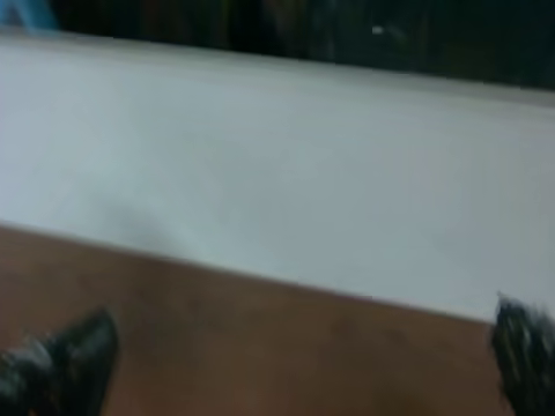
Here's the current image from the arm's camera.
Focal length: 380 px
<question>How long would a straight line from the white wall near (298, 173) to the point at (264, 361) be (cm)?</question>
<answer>28.8 centimetres</answer>
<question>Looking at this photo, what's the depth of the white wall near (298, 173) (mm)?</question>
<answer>611 millimetres</answer>
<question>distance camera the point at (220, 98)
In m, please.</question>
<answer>0.592 metres</answer>
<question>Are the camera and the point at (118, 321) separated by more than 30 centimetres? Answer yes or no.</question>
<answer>Yes</answer>
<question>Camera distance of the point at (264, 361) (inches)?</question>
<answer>20.8 inches</answer>
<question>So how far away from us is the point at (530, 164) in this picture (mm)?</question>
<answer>523 millimetres</answer>
